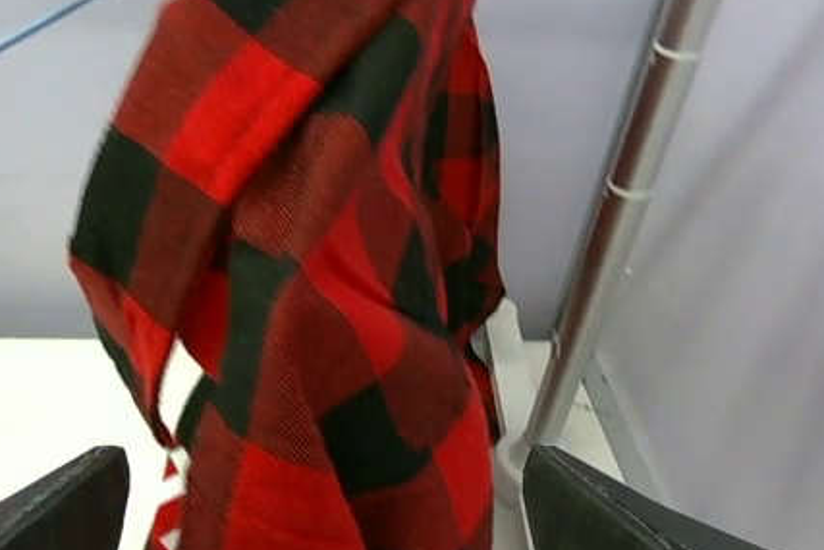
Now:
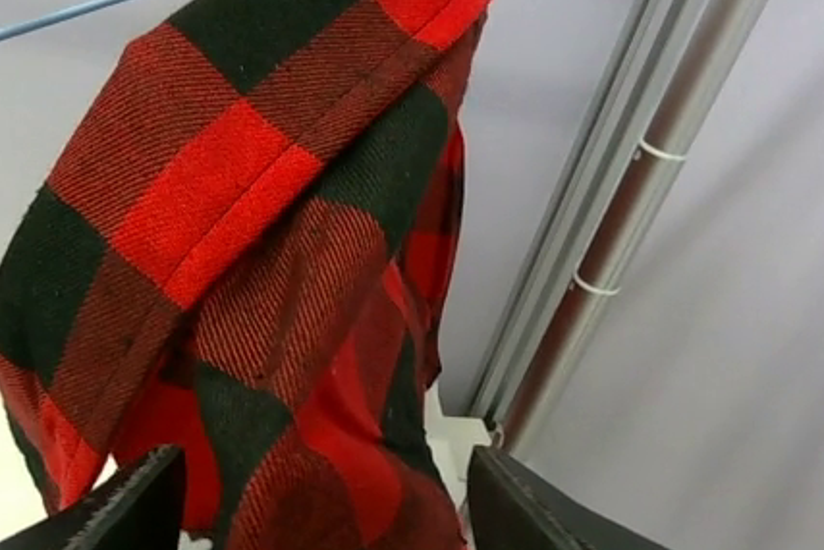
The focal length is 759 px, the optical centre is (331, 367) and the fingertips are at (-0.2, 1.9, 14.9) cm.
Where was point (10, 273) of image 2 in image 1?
[91, 199]
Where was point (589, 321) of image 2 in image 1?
[626, 226]
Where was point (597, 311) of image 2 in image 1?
[633, 216]
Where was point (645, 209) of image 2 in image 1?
[666, 112]
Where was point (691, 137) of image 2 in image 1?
[704, 33]
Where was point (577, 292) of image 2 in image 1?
[613, 198]
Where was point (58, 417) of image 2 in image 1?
[137, 310]
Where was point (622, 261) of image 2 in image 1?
[651, 163]
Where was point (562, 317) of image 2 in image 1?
[602, 225]
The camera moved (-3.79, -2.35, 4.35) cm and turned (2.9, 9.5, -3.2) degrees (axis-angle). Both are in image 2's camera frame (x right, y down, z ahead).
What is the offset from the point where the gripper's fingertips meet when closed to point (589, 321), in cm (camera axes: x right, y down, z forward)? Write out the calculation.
Same point in image 1: (626, 226)
Lens distortion: small
Corrected for the turn = (626, 226) rotated by (-2.9, -9.5, 3.2) degrees = (493, 284)
Parallax in x = 493 − 589 = -96 px
Pixels from centre = 493 − 331 = 162 px
Depth = (focal length × move right − pixels from centre × move ahead) / parallax = (759 × (-3.79) − 162 × 4.35) / (-96) = (-2876.61 − 704.7) / (-96) = -3581.31 / (-96) = 37.3 cm
Right of the camera = (x − centre x) × depth / focal length = (589 − 331) × 37.3 / 759 = 12.7 cm
Down from the camera = (y − centre y) × depth / focal length = (321 − 367) × 37.3 / 759 = -2.3 cm
From the fingertips = (right, down, depth) − fingertips = (12.7, -2.3, 37.3) − (-0.2, 1.9, 14.9) = (12.9, -4.2, 22.4) cm
Between the fingers? no
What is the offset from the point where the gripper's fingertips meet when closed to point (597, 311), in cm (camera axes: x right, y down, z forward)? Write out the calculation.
Same point in image 1: (633, 216)
Lens distortion: small
Corrected for the turn = (633, 216) rotated by (-2.9, -9.5, 3.2) degrees = (500, 275)
Parallax in x = 500 − 597 = -97 px
Pixels from centre = 500 − 331 = 169 px
Depth = (focal length × move right − pixels from centre × move ahead) / parallax = (759 × (-3.79) − 169 × 4.35) / (-97) = (-2876.61 − 735.15) / (-97) = -3611.76 / (-97) = 37.2 cm
Right of the camera = (x − centre x) × depth / focal length = (597 − 331) × 37.2 / 759 = 13.0 cm
Down from the camera = (y − centre y) × depth / focal length = (311 − 367) × 37.2 / 759 = -2.7 cm
From the fingertips = (right, down, depth) − fingertips = (13.0, -2.7, 37.2) − (-0.2, 1.9, 14.9) = (13.2, -4.6, 22.3) cm
Between the fingers? no
